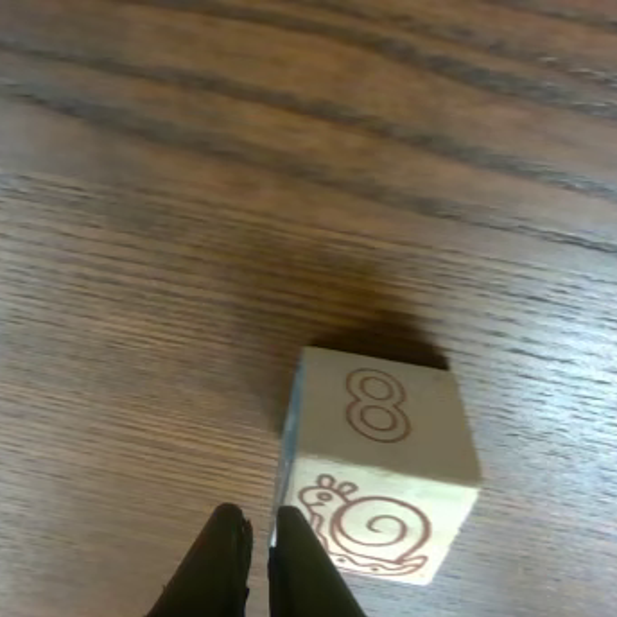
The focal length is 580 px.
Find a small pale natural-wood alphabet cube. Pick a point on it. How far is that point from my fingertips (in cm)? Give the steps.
Where the fingertips would meet: at (253, 535), depth ≈ 9.5 cm
Small pale natural-wood alphabet cube: at (377, 477), depth ≈ 9.2 cm
Forward = object depth - fingertip depth = 9.2 - 9.5 = -0.3 cm
Right of the fingertips ≈ 2.0 cm
Down from the fingertips ≈ -1.0 cm
Straight-line distance = √(forward² + right² + down²) = √((-0.3)² + 2.0² + (-1.0)²) = 2.3 cm
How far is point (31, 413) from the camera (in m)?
0.14
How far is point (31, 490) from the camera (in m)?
0.15
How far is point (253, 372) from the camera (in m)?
0.12
